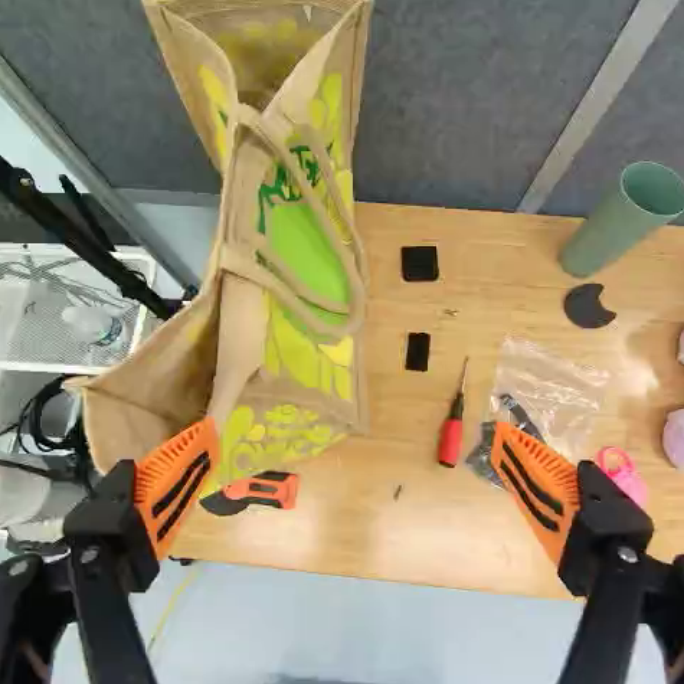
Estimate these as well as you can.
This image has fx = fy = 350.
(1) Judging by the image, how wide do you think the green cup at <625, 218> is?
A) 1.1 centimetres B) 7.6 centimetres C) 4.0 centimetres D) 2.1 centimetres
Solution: B
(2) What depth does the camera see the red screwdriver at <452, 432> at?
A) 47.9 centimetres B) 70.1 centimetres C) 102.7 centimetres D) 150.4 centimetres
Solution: A
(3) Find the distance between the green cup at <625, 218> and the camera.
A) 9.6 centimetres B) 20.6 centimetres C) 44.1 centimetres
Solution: C
